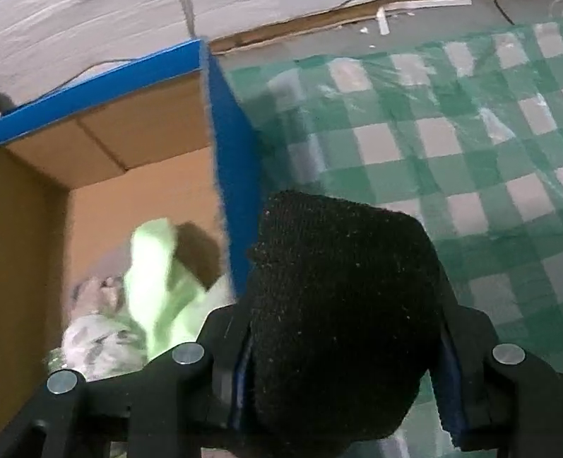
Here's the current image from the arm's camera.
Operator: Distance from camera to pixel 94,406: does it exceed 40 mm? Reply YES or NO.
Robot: YES
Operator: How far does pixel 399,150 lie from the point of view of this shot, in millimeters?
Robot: around 317 mm
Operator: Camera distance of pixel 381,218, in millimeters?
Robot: around 94 mm
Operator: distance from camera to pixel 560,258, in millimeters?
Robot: around 267 mm
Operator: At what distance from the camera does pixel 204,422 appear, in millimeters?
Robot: around 73 mm
